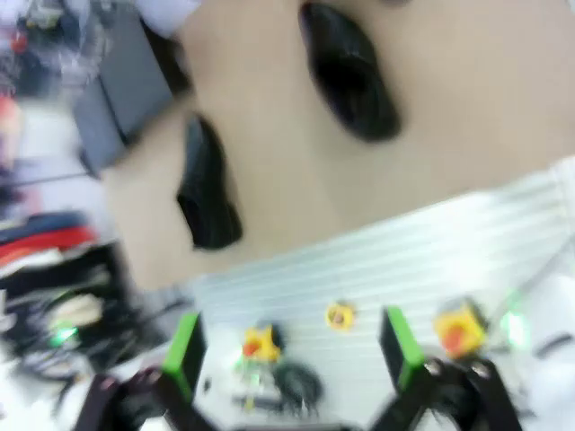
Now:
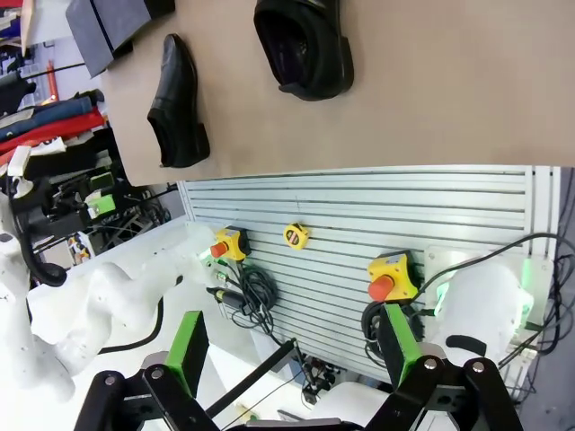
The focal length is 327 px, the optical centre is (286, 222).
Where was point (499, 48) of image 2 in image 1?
[520, 64]
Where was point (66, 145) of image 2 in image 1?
[61, 256]
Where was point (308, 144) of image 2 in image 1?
[362, 198]
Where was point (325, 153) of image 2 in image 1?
[382, 204]
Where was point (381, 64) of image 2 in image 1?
[425, 102]
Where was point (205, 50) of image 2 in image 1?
[232, 125]
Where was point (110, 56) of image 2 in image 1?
[120, 147]
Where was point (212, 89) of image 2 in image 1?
[243, 164]
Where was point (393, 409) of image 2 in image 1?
on the gripper
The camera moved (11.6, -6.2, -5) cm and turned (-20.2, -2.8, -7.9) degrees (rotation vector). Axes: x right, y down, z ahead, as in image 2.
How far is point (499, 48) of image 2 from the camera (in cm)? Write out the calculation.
Match in image 1: (520, 64)
Lens distortion: too large to triangulate
Estimated depth: about 25.7 cm
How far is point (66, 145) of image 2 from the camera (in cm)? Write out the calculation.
Match in image 1: (61, 256)
Lens distortion: too large to triangulate
Estimated depth: about 147.5 cm
